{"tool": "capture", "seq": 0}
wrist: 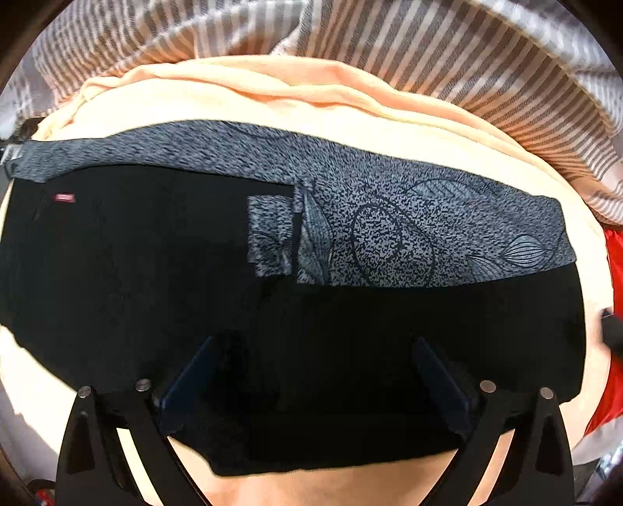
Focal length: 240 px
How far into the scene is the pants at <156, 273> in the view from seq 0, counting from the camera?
4.3 in.

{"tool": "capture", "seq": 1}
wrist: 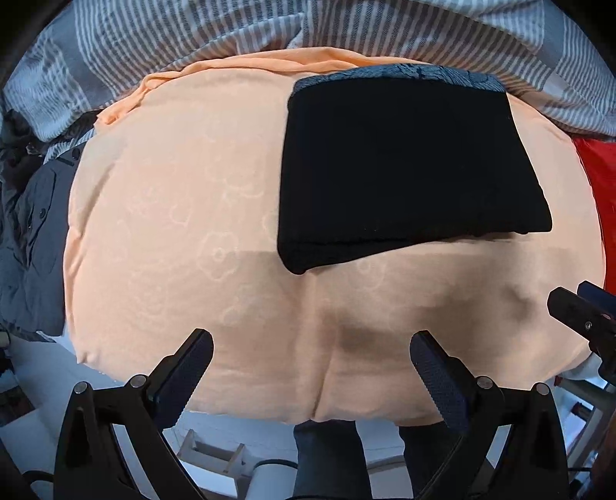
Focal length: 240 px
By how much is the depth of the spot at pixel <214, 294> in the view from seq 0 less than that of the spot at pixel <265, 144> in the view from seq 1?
5.2 in.

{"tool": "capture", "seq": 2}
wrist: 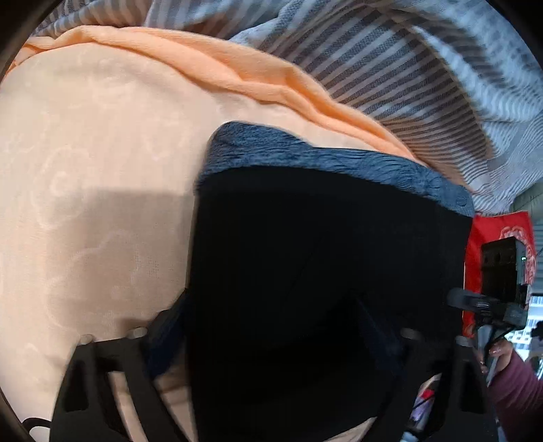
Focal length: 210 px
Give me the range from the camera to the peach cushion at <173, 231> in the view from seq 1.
9.2 in.

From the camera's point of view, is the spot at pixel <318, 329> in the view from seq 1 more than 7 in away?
Yep.

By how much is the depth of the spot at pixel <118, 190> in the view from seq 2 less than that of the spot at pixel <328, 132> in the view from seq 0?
2.9 in.

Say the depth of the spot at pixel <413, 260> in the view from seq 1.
9.4 in.

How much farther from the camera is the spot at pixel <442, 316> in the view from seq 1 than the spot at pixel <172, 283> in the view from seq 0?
5.2 in.

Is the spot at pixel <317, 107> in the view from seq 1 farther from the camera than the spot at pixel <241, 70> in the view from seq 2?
Yep.

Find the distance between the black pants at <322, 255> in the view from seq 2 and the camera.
4.0 in.

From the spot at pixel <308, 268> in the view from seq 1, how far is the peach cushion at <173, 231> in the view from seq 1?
6.2 in.

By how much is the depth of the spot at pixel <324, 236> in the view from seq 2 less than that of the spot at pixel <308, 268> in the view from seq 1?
5.3 in.

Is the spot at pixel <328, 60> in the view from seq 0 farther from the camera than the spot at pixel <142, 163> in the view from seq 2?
Yep.

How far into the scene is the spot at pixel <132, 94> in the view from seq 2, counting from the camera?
3.8 in.

